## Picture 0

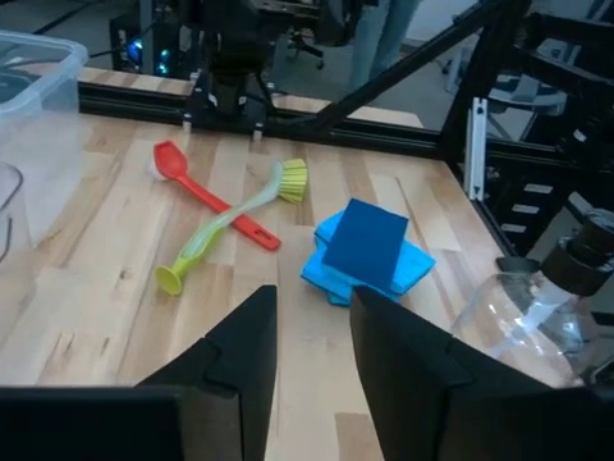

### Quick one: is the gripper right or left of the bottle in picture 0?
Left

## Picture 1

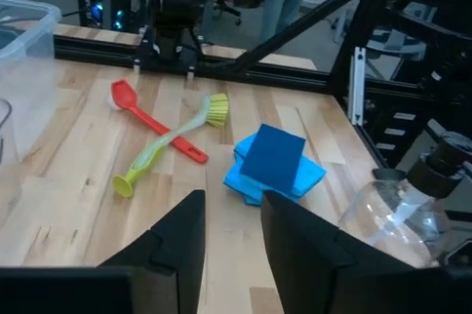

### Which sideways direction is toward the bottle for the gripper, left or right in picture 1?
Right

